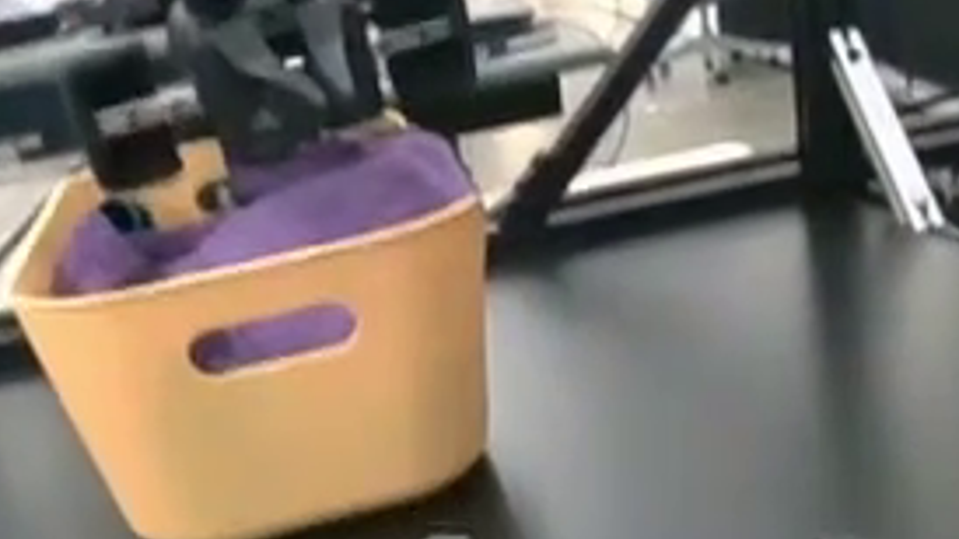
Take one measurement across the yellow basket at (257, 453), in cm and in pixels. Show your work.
Real span: about 16.8 cm
Edges: (43, 364), (484, 364)
Span in pixels = 484 - 43 = 441 px
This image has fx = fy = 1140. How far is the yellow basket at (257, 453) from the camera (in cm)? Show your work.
Distance = focal length * real span / span in pixels = 1140 * 16.8 / 441 = 43.4 cm
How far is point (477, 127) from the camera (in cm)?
114.6
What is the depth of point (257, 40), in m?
0.496
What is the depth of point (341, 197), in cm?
47.9
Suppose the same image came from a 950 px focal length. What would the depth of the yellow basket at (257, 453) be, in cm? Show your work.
Distance = focal length * real span / span in pixels = 950 * 16.8 / 441 = 36.2 cm
